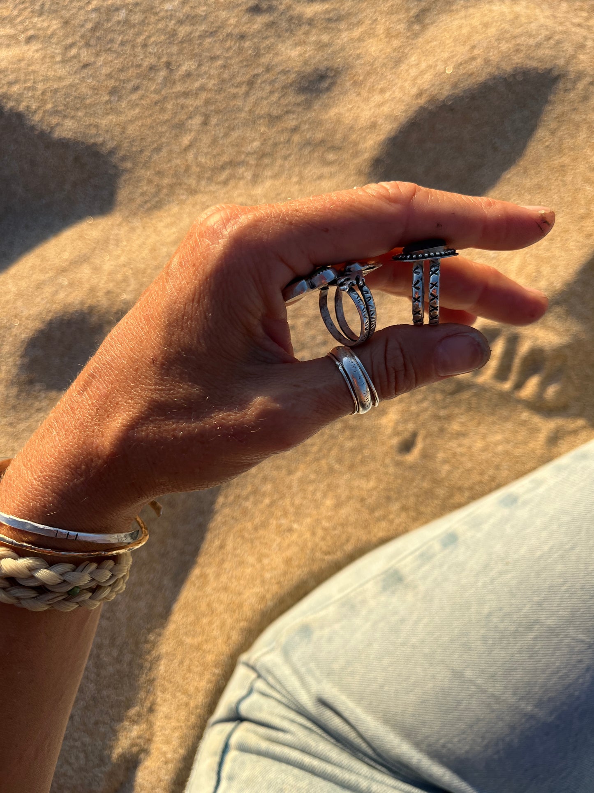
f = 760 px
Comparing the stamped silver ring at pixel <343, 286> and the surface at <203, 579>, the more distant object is the surface at <203, 579>.
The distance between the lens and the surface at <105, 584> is 8.7 inches.
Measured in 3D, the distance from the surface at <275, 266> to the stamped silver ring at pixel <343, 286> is 0.8 inches.
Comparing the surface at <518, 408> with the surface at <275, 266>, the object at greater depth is the surface at <518, 408>.
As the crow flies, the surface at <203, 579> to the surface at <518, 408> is 5.4 inches.
